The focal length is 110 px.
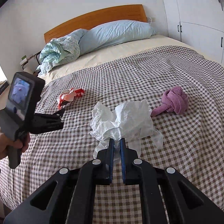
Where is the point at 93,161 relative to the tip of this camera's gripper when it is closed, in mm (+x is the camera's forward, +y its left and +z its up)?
(-54, 22, 1)

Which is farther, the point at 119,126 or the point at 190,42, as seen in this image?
the point at 190,42

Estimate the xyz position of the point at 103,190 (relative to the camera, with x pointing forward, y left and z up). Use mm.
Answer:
(156, 18, -143)

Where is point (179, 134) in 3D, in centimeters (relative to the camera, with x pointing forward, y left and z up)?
(20.3, -15.3, -5.0)

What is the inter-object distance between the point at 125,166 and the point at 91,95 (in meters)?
0.356

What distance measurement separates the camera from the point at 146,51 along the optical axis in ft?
1.865

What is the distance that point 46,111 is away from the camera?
377 mm

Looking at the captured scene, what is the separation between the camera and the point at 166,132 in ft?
0.717

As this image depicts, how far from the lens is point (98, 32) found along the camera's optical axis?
2.980 ft

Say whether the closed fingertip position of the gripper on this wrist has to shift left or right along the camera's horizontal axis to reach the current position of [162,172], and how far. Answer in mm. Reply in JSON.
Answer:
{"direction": "right", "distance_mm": 29}

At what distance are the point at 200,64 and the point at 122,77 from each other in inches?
17.26

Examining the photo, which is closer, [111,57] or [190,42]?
[111,57]

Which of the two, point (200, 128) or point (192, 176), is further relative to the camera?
point (200, 128)

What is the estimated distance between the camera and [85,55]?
37.84 inches

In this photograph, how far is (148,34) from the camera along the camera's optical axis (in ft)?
2.928

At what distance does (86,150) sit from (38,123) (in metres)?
0.125

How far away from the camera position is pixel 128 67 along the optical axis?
0.475 m

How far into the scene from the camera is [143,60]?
1.668 feet

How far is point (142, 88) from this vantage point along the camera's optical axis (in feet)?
1.153

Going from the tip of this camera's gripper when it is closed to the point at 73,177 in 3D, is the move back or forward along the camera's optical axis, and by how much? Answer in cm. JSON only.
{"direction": "back", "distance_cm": 6.6}

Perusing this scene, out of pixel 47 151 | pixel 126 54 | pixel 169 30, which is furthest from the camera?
pixel 169 30

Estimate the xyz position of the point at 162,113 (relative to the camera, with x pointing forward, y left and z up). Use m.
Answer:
(0.255, -0.130, -0.003)

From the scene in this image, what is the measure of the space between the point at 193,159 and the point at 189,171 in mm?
25

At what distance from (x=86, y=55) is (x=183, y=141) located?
42.67 inches

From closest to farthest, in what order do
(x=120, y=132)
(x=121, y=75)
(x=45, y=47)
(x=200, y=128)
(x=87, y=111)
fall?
(x=120, y=132) < (x=200, y=128) < (x=87, y=111) < (x=121, y=75) < (x=45, y=47)

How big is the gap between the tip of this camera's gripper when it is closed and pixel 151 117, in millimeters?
159

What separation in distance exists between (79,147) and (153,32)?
57.83 inches
